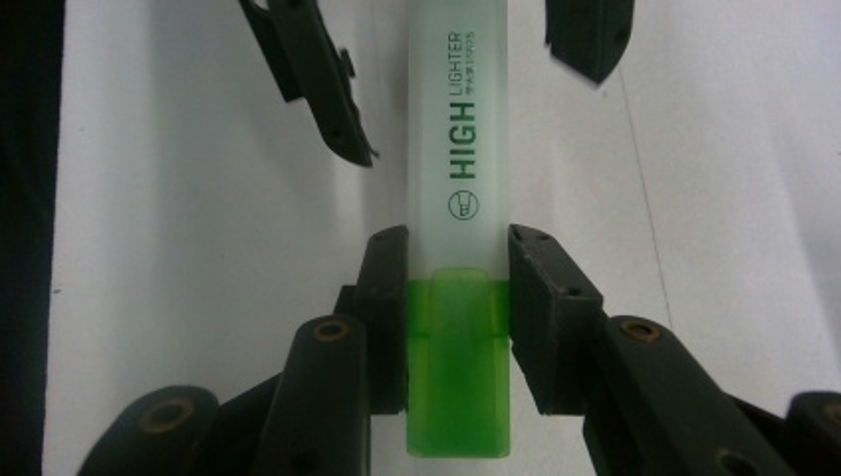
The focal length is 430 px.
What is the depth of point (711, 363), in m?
0.146
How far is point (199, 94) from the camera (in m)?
0.148
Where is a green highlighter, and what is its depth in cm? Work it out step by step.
Pixel: (459, 427)
Edge pixels: (409, 229), (504, 229)
Size in the image = 504 − 409 = 95 px
Real size ≈ 1.9 cm
Distance from the camera = focal length × real size ÷ size in the image = 430 × 1.9 ÷ 95 = 8.6 cm
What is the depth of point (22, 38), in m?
0.148
